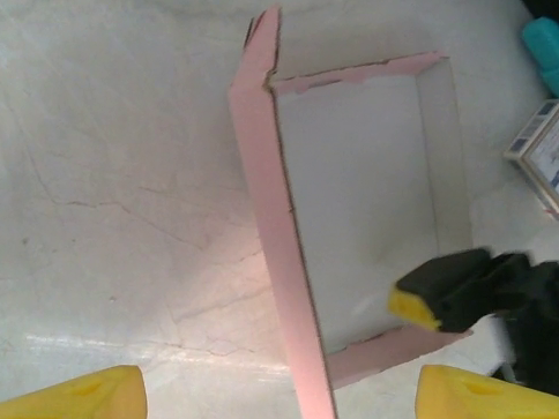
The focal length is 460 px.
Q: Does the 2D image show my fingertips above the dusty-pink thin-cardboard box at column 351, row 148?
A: No.
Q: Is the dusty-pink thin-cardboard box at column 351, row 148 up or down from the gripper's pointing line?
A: You'd move down.
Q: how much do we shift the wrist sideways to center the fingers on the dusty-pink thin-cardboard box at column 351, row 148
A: It's 0.051 m to the right.
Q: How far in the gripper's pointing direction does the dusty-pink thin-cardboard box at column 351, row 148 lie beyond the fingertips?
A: Close to 0.234 m.
